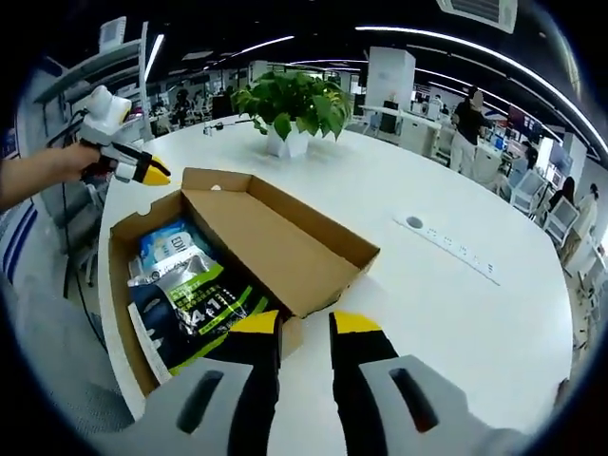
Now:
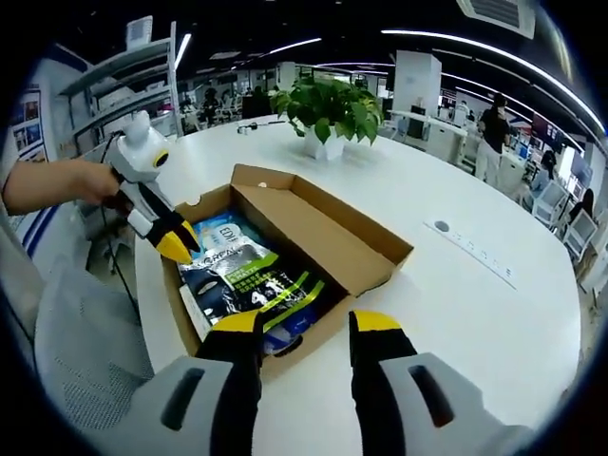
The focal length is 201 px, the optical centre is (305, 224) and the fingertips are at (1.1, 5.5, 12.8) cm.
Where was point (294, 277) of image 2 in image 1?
[237, 292]
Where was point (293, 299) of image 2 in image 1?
[234, 319]
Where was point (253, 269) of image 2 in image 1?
[196, 284]
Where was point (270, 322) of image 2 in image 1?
[208, 345]
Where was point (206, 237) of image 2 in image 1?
[158, 248]
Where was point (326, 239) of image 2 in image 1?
[276, 247]
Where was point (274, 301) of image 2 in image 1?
[214, 321]
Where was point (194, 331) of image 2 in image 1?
[142, 351]
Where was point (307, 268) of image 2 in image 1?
[250, 283]
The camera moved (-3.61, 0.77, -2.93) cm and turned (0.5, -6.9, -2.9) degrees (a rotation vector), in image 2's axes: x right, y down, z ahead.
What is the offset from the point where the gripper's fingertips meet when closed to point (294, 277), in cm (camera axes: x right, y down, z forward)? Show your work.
Match in image 1: (237, 292)
Lens distortion: too large to triangulate
Depth: about 22.1 cm
Right of the camera = (x - centre x) * depth / focal length = (294 - 305) * 22.1 / 201 = -1.2 cm
Down from the camera = (y - centre y) * depth / focal length = (277 - 224) * 22.1 / 201 = 5.8 cm
From the fingertips = (right, down, depth) - fingertips = (-1.2, 5.8, 22.1) - (1.1, 5.5, 12.8) = (-2.3, 0.3, 9.3) cm
Would closing now pinch that exact spot? no
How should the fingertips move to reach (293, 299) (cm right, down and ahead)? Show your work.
Match in image 1: (234, 319)
Lens distortion: too large to triangulate
Depth: about 19.4 cm
Right of the camera: about -1.2 cm
Down from the camera: about 7.6 cm
From the fingertips = (right, down, depth) - fingertips = (-1.2, 7.6, 19.4) - (1.1, 5.5, 12.8) = (-2.3, 2.1, 6.6) cm
Would closing now pinch that exact spot? no
